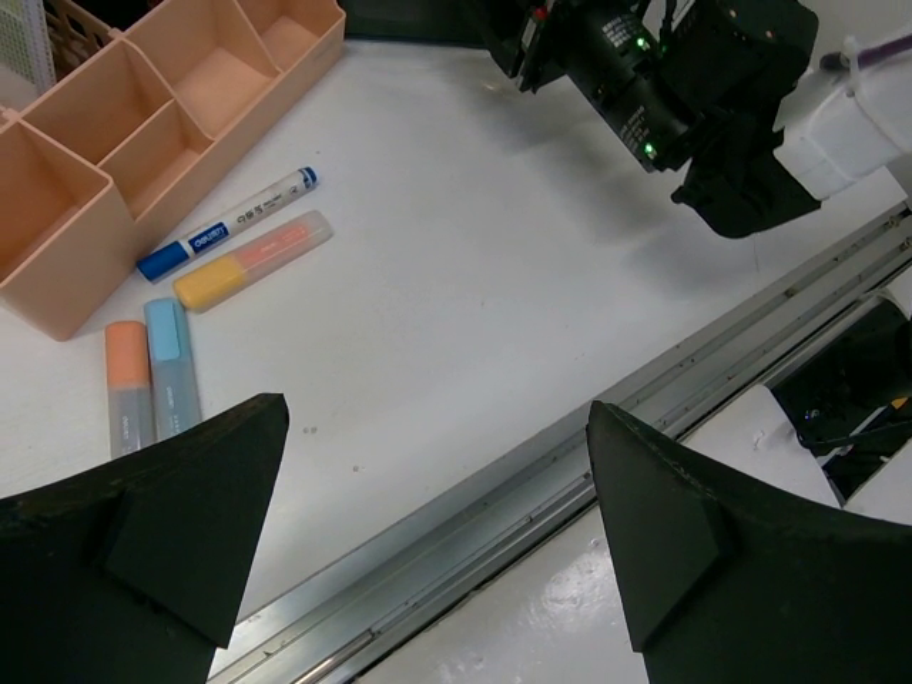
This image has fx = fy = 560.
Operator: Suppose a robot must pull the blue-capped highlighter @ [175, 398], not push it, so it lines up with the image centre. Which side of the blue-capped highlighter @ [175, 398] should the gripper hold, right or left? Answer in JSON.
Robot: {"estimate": "right"}
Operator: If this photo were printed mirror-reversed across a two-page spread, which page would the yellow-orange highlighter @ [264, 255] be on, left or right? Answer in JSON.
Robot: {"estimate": "right"}
